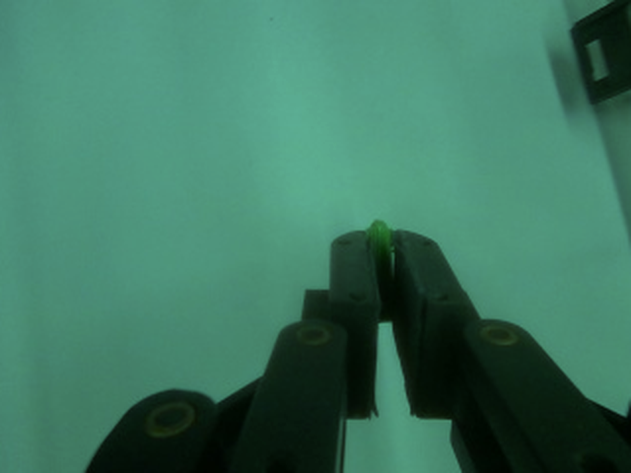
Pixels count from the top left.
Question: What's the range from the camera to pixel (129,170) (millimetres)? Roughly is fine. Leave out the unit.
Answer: 142

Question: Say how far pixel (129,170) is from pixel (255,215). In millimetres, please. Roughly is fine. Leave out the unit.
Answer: 44

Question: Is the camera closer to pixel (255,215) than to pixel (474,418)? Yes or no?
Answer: No.

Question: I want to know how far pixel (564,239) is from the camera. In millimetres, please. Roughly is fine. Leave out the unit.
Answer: 132

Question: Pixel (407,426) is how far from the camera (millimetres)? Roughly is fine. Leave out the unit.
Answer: 127

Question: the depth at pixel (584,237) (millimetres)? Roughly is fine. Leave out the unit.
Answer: 132

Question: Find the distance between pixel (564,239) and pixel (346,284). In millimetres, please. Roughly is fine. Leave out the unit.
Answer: 93

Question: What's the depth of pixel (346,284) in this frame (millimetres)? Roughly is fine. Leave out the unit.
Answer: 77

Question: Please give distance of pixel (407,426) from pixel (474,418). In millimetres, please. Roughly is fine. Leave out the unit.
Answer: 70

